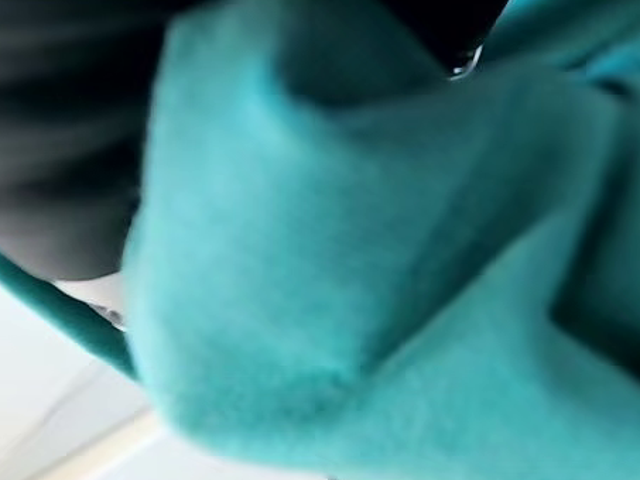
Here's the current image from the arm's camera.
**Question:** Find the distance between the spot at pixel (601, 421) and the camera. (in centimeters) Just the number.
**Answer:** 5

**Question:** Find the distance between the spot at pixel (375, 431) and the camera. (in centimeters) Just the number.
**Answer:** 6

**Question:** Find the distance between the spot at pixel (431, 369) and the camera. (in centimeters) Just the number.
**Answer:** 6

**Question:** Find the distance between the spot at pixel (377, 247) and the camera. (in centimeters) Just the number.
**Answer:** 6

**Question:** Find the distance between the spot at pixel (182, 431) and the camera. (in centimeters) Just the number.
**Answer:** 7

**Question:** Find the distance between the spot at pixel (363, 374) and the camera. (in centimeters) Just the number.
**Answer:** 6

